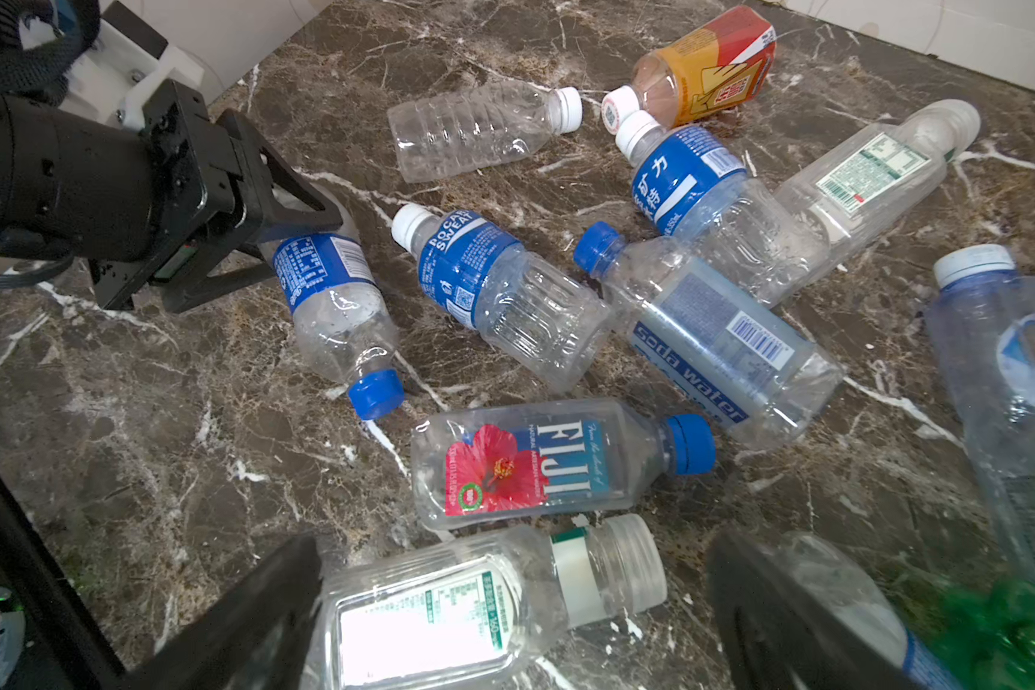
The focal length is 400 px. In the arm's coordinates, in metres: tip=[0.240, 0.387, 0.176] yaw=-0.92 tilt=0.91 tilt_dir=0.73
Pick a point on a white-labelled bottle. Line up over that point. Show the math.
White-labelled bottle: pixel (425, 624)
Spot straight below the gripper: (534, 542)
Error right in the image ≈ -0.048 m
Error up in the image ≈ -0.030 m
Image right, in the arm's axes = (cos(yaw), sin(yaw)) = (cos(-0.92), sin(-0.92)) = (0.606, -0.796)
Image up, in the arm's axes = (-sin(yaw), cos(yaw)) = (0.796, 0.606)
Move = error right × image right + error up × image up = -0.048 × (0.606, -0.796) + (-0.030) × (0.796, 0.606) = (-0.053, 0.020) m
Goal = tip + move = (0.240, 0.387) + (-0.053, 0.020) = (0.187, 0.407) m
Distance to move = √((-0.053)² + 0.020²) = 0.057 m
Already lined up (within 0.02 m)? 0.057 ≥ 0.02, so no
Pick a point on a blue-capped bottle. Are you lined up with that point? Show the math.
Blue-capped bottle: pixel (338, 306)
Spot straight below the gripper: (534, 542)
Error right in the image ≈ -0.113 m
Error up in the image ≈ 0.120 m
Image right, in the arm's axes = (cos(yaw), sin(yaw)) = (cos(-0.92), sin(-0.92)) = (0.606, -0.796)
Image up, in the arm's axes = (-sin(yaw), cos(yaw)) = (0.796, 0.606)
Move = error right × image right + error up × image up = -0.113 × (0.606, -0.796) + 0.120 × (0.796, 0.606) = (0.027, 0.163) m
Goal = tip + move = (0.240, 0.387) + (0.027, 0.163) = (0.267, 0.550) m
Distance to move = √(0.027² + 0.163²) = 0.165 m
Lined up (within 0.02 m)? 0.165 ≥ 0.02, so no
